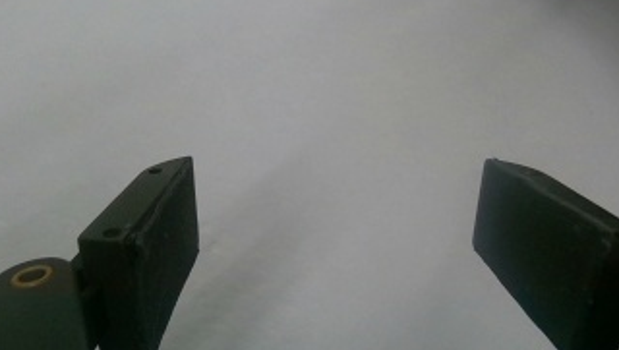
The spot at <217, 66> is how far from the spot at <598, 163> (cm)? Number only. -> 20.9
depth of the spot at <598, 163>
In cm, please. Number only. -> 23.4
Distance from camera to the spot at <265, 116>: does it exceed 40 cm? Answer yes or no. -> no
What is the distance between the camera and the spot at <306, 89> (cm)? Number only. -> 19.8
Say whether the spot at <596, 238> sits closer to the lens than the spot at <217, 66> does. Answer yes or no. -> yes
